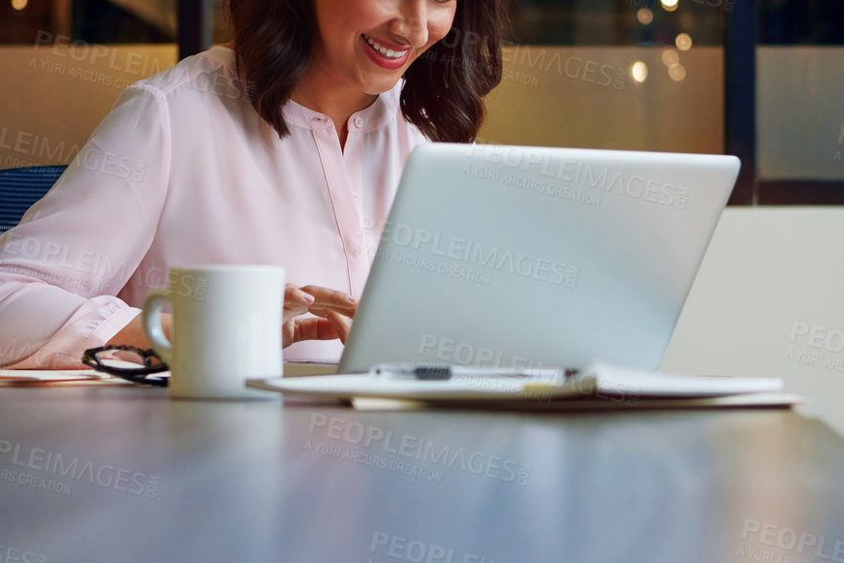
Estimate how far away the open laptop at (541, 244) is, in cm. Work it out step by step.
Edges: (340, 369), (739, 164)
True size ≈ 39.2 cm
Size in pixels = √((739 - 340)² + (369 - 164)²) = 449 px
Focal length ≈ 1330 px
Distance from the camera = focal length × true size / size in pixels = 1330 × 39.2 / 449 = 116.1 cm
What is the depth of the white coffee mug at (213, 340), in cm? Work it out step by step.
Edges: (141, 317), (282, 317)
True size ≈ 12.3 cm
Size in pixels = 282 - 141 = 141 px
Distance from the camera = focal length × true size / size in pixels = 1330 × 12.3 / 141 = 116.0 cm
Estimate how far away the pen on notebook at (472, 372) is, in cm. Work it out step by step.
Edges: (370, 372), (572, 372)
True size ≈ 17.3 cm
Size in pixels = 572 - 370 = 202 px
Distance from the camera = focal length × true size / size in pixels = 1330 × 17.3 / 202 = 113.9 cm
